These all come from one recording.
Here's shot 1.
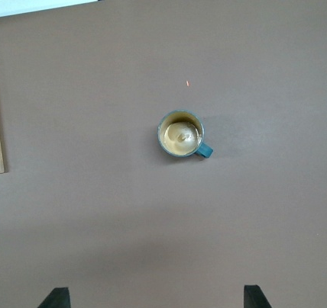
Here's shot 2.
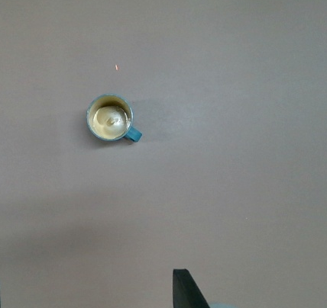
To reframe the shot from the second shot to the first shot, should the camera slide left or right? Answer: left
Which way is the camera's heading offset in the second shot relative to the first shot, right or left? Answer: right
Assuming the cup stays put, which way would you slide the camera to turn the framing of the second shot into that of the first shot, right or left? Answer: left
